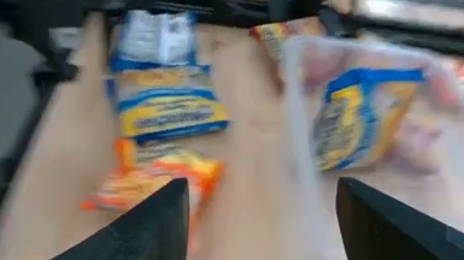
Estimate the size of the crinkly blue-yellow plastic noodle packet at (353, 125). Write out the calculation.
True size ≈ 12.5 cm
Opposite edges: (332, 168), (381, 69)
Size in the image = √((381 - 332)² + (168 - 69)²) = 110 px
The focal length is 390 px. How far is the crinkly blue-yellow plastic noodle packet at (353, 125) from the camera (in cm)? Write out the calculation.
Depth = focal length · true size / size in the image = 390 · 12.5 / 110 = 44.3 cm
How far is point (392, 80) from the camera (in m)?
0.417
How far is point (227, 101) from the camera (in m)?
0.550
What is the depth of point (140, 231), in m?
0.073
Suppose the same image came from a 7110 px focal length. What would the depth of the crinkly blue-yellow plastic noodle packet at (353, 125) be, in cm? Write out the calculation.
Depth = focal length · true size / size in the image = 7110 · 12.5 / 110 = 808.0 cm
